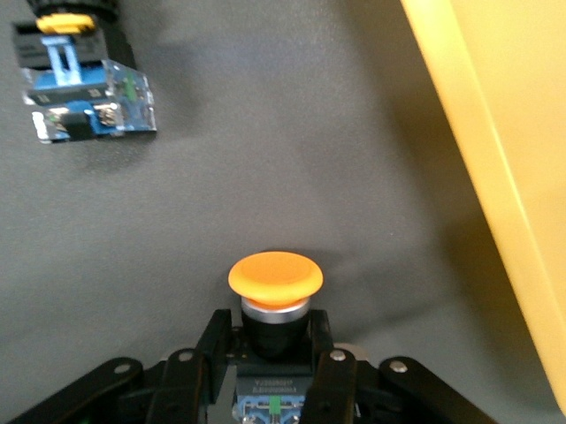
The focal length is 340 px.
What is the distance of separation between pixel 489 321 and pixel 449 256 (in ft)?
0.143

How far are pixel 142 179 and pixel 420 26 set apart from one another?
0.125 metres

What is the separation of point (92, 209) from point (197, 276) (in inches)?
2.22

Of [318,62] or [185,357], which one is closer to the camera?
[185,357]

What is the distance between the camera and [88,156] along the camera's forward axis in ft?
0.488

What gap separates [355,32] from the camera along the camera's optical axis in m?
0.141

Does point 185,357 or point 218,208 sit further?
point 218,208

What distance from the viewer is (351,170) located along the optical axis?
15.5 cm

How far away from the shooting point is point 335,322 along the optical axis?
0.173m

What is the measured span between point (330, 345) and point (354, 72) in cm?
11.1

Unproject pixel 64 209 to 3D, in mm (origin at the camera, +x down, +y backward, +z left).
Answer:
(-2, -154, 100)

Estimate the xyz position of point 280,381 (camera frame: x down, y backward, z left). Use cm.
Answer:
(7.1, -14.3, 0.2)

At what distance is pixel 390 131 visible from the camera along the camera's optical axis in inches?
5.95

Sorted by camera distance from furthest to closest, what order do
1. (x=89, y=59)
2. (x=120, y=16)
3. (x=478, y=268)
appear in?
(x=478, y=268), (x=120, y=16), (x=89, y=59)

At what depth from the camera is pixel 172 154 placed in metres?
0.150

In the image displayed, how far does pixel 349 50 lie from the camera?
143mm

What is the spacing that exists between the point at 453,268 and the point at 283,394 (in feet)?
0.327

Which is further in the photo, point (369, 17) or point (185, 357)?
point (369, 17)

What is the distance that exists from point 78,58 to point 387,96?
0.117 metres

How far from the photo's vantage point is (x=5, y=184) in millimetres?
150

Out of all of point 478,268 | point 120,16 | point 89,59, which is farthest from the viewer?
point 478,268

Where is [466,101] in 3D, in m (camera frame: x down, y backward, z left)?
(-0.039, -0.118, -0.063)

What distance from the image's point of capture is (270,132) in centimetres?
15.0
